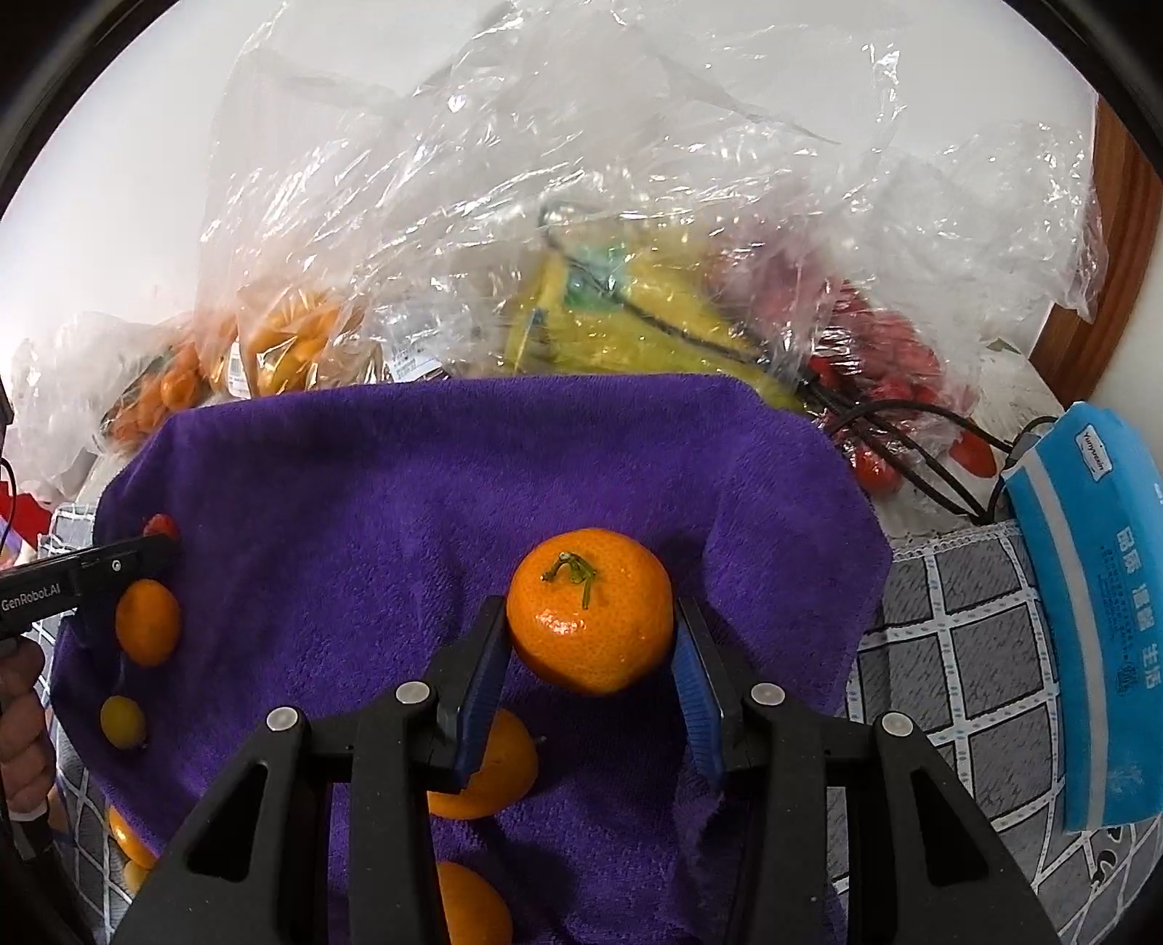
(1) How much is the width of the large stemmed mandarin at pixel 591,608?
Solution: 4.0 cm
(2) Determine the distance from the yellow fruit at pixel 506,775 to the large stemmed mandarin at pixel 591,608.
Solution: 4.7 cm
